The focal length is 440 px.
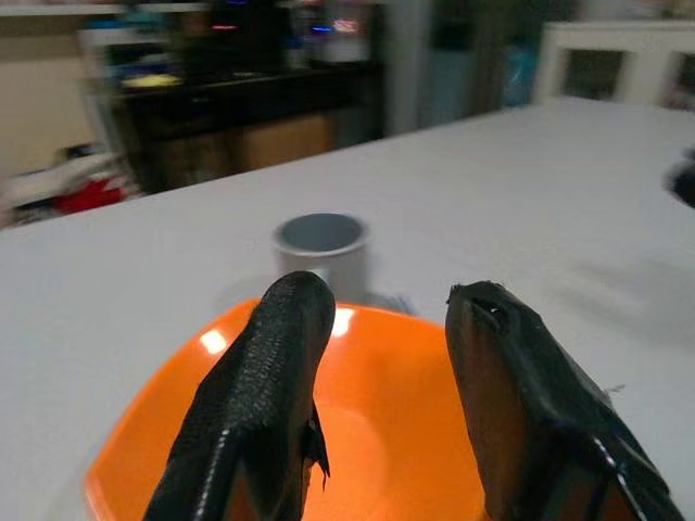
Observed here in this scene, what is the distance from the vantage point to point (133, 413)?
0.721 feet

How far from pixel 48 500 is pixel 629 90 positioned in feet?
4.89

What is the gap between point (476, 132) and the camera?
0.88 metres

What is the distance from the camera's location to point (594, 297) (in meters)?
0.40

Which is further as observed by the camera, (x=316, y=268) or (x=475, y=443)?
(x=316, y=268)

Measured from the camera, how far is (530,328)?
0.235 ft

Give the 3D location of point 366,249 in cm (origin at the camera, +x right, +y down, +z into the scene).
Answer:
(1.2, -0.9, 36.2)

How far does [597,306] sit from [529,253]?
0.10 metres

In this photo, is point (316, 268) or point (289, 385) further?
point (316, 268)

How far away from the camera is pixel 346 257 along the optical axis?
0.34m

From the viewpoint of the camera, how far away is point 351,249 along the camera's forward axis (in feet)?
1.12

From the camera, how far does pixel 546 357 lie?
6.6 cm

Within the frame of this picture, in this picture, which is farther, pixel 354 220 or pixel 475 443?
pixel 354 220

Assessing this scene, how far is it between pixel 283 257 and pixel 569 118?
0.83 meters

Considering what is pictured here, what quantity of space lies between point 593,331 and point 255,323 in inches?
14.28

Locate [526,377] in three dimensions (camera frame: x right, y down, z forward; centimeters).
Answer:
(2.6, 1.7, 6.6)

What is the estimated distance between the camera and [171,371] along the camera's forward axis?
0.25 m

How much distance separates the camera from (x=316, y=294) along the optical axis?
8.6 cm

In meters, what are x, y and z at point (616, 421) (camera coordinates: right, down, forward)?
(0.037, 0.022, 0.061)

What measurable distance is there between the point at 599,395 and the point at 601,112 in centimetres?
108.3
